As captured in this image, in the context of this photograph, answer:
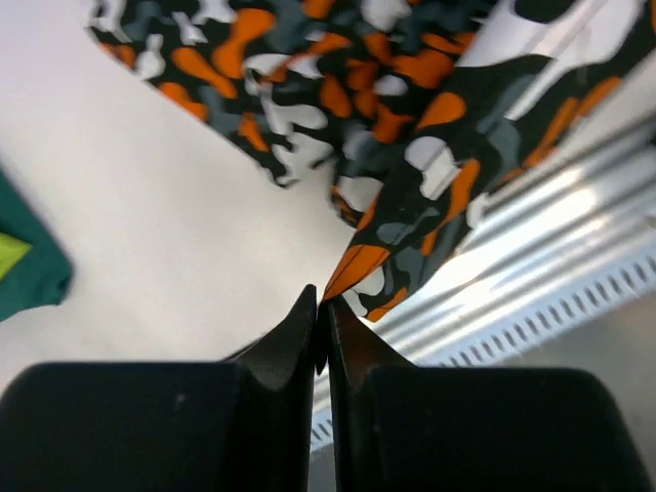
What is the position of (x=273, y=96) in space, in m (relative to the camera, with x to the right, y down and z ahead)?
(-0.043, -0.117, 0.310)

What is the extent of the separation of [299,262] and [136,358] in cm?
21.3

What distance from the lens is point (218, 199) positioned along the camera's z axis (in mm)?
368

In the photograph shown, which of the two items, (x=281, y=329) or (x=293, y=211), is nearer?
(x=281, y=329)

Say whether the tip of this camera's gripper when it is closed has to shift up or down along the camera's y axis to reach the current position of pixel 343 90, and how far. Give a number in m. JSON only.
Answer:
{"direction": "up", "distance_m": 0.135}

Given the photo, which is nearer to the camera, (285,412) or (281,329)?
(285,412)

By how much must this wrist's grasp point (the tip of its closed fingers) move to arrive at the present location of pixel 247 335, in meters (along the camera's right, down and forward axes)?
(-0.078, 0.070, 0.255)

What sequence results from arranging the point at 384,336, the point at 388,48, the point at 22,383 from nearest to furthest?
the point at 22,383 < the point at 388,48 < the point at 384,336

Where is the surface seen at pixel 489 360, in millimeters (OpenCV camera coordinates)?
(153, 107, 383)

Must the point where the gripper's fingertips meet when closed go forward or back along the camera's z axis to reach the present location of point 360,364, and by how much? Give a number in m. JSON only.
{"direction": "back", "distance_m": 0.069}

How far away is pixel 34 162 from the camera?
1.243 feet

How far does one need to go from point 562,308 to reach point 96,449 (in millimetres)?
403

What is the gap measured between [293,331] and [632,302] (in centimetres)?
37.5

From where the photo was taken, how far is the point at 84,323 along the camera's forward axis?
1.388 ft

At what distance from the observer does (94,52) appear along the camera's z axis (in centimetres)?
34.5

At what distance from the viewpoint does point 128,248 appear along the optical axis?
1.291ft

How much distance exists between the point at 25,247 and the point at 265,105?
0.885 ft

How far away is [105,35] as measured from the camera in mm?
338

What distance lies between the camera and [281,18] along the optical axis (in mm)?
293

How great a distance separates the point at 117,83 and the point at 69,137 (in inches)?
2.82

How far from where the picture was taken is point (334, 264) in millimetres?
374

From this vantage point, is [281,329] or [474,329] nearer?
[281,329]

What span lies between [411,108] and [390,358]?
239 mm

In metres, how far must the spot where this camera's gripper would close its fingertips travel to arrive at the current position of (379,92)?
0.20

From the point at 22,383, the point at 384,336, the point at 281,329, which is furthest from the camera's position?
the point at 384,336

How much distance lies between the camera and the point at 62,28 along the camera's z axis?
34.2 centimetres

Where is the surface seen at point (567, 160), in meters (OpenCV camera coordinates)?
(0.195, -0.072, 0.327)
